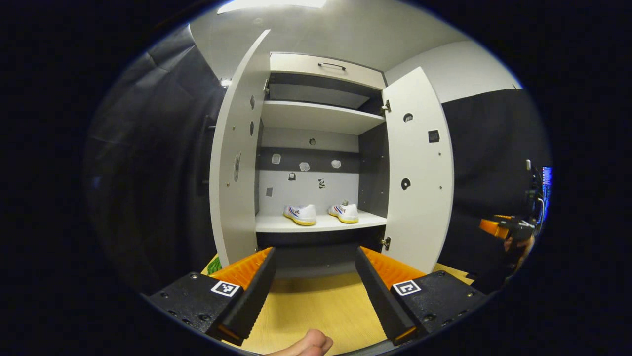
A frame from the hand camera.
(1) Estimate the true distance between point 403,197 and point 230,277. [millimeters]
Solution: 499
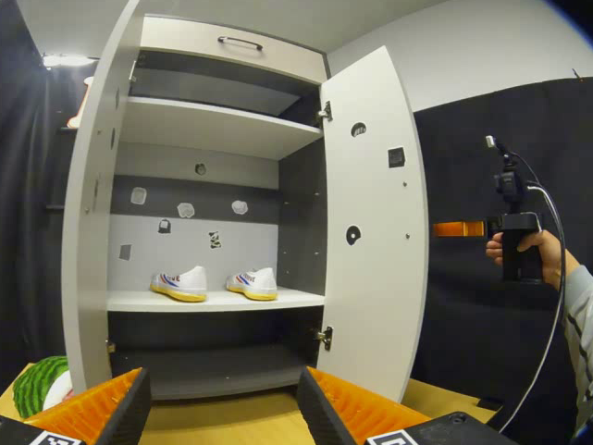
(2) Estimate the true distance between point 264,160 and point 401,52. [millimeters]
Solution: 1589
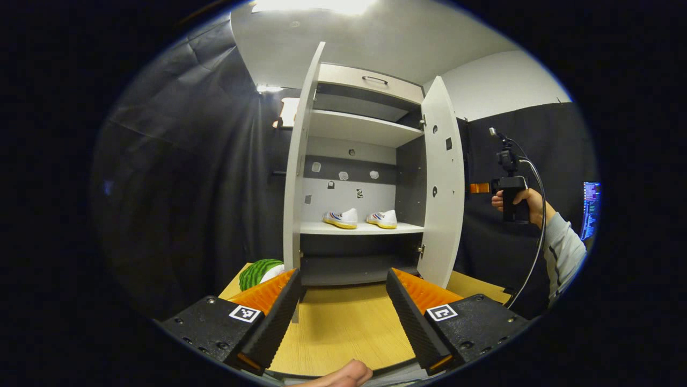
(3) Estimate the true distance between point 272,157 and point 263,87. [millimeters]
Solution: 687
